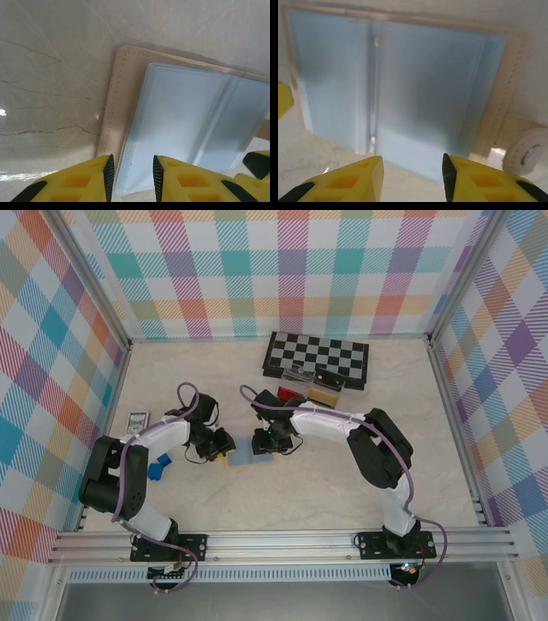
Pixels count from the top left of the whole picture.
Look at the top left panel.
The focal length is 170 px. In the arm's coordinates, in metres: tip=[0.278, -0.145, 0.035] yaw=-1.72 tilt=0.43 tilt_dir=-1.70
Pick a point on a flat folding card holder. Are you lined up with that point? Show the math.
Flat folding card holder: at (181, 122)
Where the gripper would land: (123, 147)
Gap right in the image ≈ 0.041 m
Gap up in the image ≈ 0.009 m
Image right, in the arm's axes = (cos(yaw), sin(yaw)) = (cos(-1.72), sin(-1.72)) = (-0.149, -0.989)
Image up, in the arm's axes = (-sin(yaw), cos(yaw)) = (0.989, -0.149)
Move = gap right × image right + gap up × image up = 0.041 × (-0.149, -0.989) + 0.009 × (0.989, -0.149) = (0.003, -0.042) m
Goal = tip + move = (0.278, -0.145) + (0.003, -0.042) = (0.281, -0.187) m
Distance to move = √(0.003² + (-0.042)²) = 0.042 m
Lined up (within 0.02 m)? 0.042 ≥ 0.02, so no
